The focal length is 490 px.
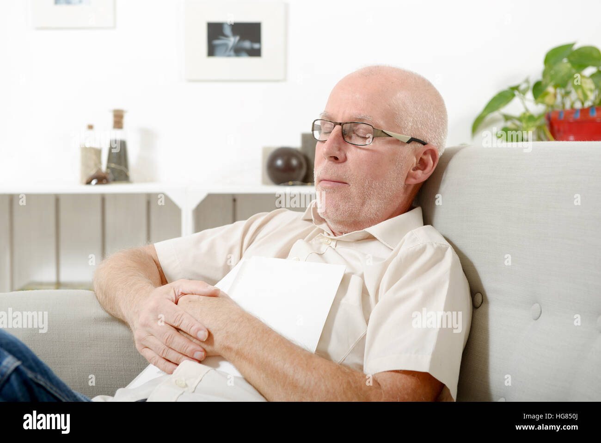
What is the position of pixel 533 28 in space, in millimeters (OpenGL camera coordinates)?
(1107, 917, -2346)

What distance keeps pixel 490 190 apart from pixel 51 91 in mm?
2244

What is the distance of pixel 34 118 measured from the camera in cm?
246

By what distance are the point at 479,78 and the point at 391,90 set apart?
1.47 m

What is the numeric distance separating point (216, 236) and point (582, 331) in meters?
0.86

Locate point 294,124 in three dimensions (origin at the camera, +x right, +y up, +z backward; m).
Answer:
(-0.03, 0.48, -2.44)

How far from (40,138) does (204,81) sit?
0.87 meters

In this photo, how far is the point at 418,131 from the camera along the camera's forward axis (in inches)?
44.5

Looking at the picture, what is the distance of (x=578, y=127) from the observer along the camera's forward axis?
195cm

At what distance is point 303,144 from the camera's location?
2281 millimetres

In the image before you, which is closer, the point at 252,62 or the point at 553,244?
the point at 553,244

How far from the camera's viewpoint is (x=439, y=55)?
237cm

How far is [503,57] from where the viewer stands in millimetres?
2363

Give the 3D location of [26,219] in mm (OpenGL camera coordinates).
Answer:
(-1380, 9, -2486)

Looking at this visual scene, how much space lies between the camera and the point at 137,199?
247 centimetres

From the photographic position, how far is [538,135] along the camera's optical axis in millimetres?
2299

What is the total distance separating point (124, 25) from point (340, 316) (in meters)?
2.06

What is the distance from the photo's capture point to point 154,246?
1.34 metres

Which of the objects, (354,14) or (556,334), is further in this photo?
(354,14)

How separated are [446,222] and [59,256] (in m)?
2.09
